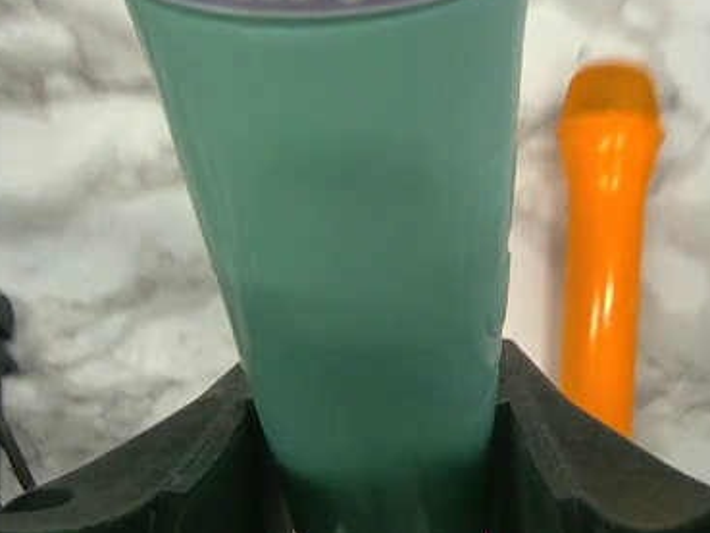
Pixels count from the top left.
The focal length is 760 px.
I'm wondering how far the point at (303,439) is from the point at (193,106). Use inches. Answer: They're about 2.0 in apart.
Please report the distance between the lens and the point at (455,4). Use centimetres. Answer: Roughly 6.2 cm from the viewpoint.
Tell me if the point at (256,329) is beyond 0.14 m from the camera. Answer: No.
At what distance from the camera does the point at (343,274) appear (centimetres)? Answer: The camera is 7.8 cm from the point at (343,274).
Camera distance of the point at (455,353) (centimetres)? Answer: Depth: 9.2 cm.
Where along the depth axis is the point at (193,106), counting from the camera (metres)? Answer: About 0.070 m.
